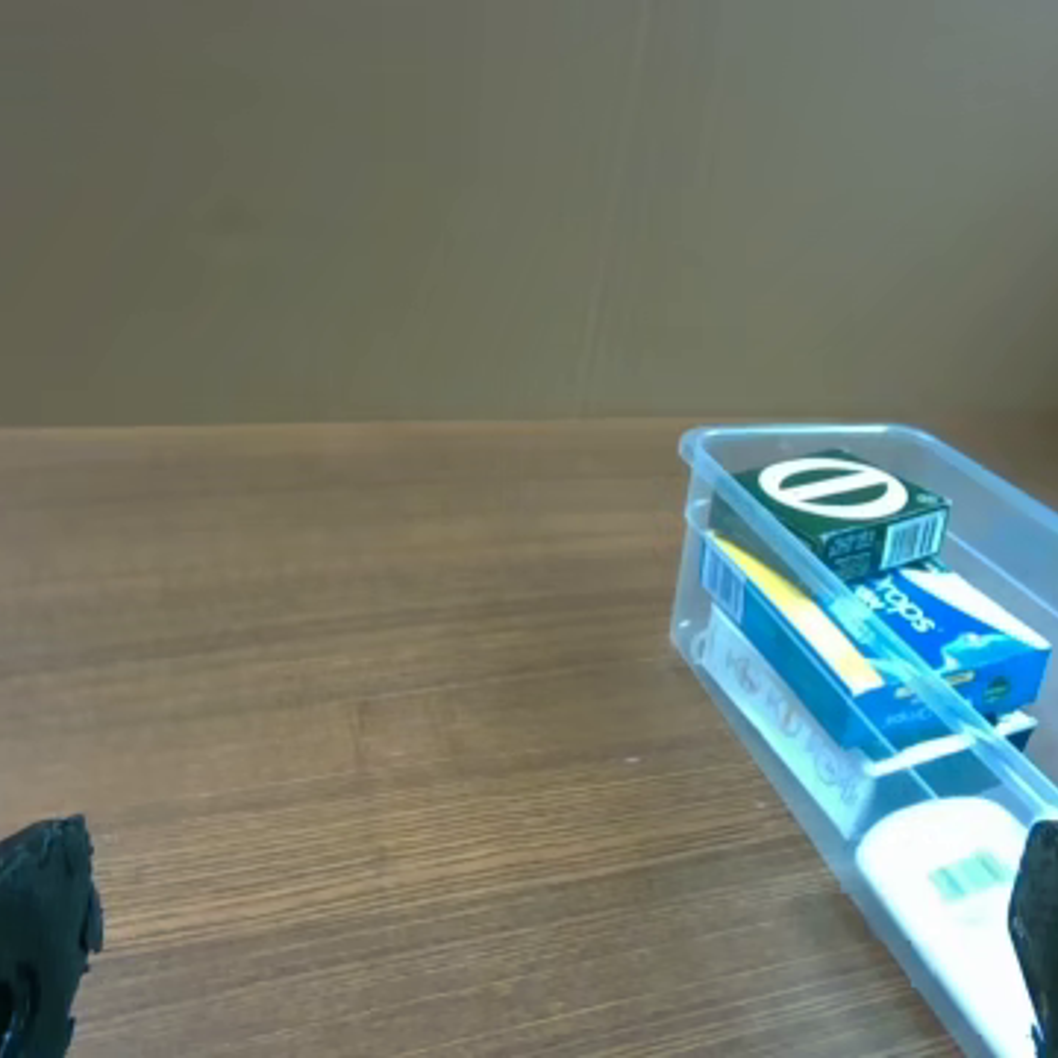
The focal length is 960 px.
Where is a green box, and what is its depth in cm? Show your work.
Position in the image: (868, 518)
Edges: (750, 471), (934, 556)
Size in pixels = √((934 − 750)² + (556 − 471)²) = 203 px
True size ≈ 7.7 cm
Depth = focal length × true size ÷ size in pixels = 960 × 7.7 ÷ 203 = 36.4 cm
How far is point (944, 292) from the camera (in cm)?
71.5
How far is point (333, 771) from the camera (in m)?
0.35
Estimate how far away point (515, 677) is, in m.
0.41
